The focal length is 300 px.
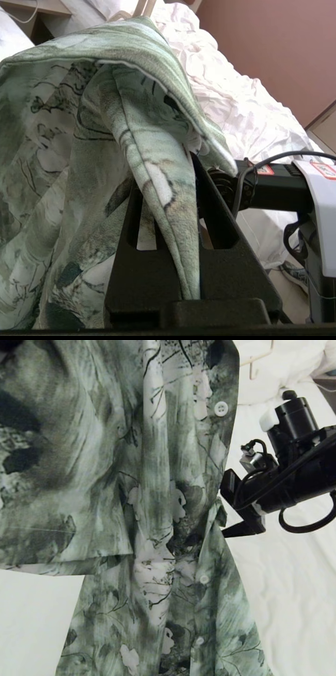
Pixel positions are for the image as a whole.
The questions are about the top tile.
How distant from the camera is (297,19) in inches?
109.83

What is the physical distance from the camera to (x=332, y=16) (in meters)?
2.70

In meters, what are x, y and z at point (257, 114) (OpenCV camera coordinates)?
(0.379, -0.234, 1.364)

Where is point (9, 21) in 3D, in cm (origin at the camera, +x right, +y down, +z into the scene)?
(-57.8, -53.3, 105.6)

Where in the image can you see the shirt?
(46, 140)

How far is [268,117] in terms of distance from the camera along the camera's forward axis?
1412 mm

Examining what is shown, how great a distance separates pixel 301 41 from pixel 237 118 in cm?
203.5

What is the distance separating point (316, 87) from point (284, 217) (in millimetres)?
2197

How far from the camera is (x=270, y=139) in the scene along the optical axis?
4.340ft

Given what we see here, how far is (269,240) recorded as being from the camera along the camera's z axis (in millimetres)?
1208

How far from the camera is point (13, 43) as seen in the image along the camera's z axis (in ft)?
3.19

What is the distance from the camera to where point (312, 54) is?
9.412ft

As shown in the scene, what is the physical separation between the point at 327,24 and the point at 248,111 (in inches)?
78.78

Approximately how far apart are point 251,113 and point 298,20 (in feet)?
6.45

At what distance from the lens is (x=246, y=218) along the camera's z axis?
4.011 feet
